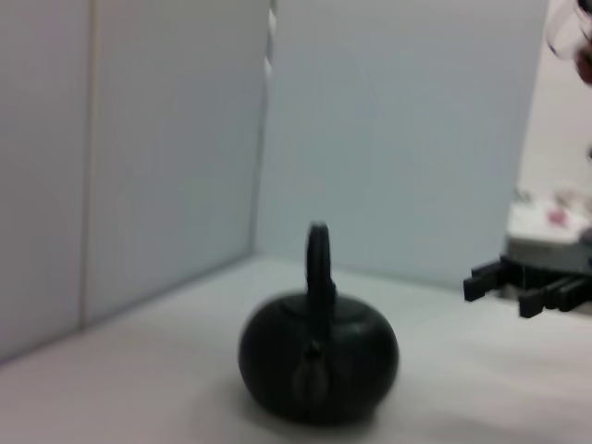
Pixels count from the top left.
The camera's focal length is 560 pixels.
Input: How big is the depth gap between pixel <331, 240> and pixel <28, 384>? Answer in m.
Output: Looks like 0.44 m.
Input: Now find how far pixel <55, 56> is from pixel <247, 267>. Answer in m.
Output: ~0.47 m
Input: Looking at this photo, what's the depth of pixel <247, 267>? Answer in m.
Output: I'd say 0.89 m.
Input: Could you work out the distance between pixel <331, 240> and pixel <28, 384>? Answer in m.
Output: 0.54 m or so.
